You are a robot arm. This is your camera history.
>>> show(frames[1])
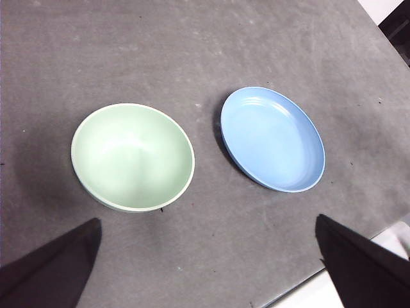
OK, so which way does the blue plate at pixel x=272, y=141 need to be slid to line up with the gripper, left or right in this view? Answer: left
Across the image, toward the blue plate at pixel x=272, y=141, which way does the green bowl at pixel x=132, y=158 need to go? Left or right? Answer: right
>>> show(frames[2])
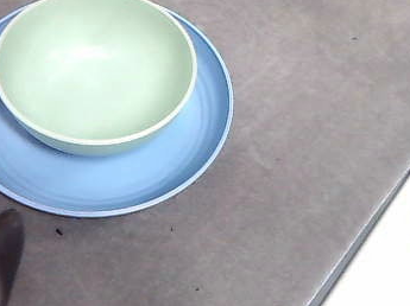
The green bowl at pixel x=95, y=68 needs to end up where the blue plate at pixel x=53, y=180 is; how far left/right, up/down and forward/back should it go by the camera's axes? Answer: left by 1.4 cm, then down by 8.1 cm, then back by 6.2 cm
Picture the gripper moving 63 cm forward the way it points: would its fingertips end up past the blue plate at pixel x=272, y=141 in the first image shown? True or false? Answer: true
